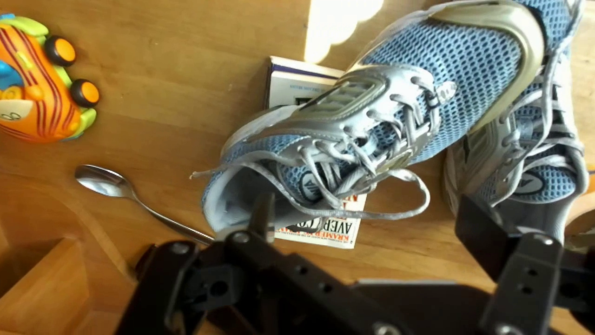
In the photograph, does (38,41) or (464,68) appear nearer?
(464,68)

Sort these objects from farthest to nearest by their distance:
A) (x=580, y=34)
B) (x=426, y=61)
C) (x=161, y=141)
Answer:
1. (x=161, y=141)
2. (x=580, y=34)
3. (x=426, y=61)

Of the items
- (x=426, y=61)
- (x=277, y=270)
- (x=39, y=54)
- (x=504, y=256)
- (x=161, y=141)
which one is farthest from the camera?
(x=161, y=141)

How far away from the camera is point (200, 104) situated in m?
0.361

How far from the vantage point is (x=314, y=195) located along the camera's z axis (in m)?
0.223

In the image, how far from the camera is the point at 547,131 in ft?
0.778

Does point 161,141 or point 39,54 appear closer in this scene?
point 39,54

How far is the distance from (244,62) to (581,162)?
28.8 cm

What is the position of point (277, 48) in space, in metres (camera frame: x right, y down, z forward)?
(-0.022, -0.116, 0.326)

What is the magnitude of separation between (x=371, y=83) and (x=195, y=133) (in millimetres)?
227

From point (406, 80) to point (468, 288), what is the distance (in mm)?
149

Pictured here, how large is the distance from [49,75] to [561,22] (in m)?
0.420

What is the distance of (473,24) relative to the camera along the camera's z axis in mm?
208

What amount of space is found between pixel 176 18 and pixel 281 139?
0.633 feet

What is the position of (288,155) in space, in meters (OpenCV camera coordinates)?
(-0.007, -0.008, 0.207)

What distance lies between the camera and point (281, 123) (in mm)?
233

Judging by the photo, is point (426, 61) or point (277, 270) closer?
point (277, 270)

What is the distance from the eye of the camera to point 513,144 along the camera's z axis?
0.835ft

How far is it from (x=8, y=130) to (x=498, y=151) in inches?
17.37

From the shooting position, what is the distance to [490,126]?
0.269 m

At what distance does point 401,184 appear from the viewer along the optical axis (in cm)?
38.5

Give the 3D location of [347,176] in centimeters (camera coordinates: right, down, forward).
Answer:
(3.1, 0.5, 22.1)

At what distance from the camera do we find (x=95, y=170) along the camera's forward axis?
39.3 cm
